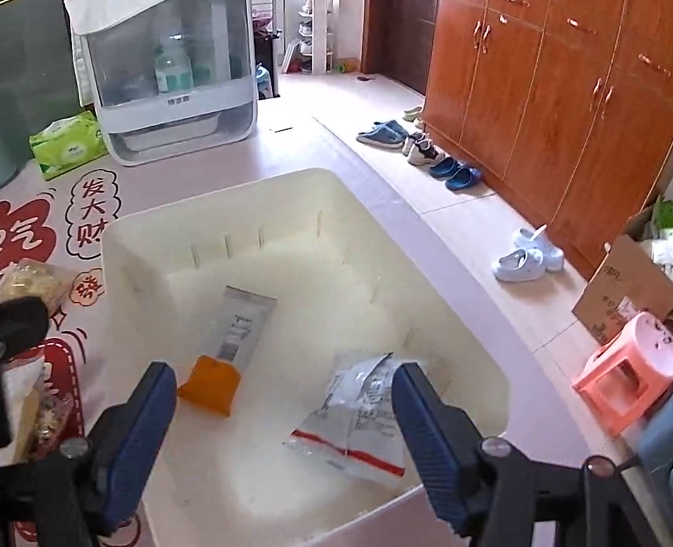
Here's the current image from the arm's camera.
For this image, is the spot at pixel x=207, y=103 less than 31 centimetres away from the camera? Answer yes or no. No
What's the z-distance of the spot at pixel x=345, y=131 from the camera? About 211.3 centimetres
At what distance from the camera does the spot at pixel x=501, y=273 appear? About 138.6 centimetres
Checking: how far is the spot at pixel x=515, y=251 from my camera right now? About 142.9 centimetres
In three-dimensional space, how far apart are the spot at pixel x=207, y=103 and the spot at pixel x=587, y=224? About 149.7 centimetres
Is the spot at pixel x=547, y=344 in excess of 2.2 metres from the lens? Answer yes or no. No
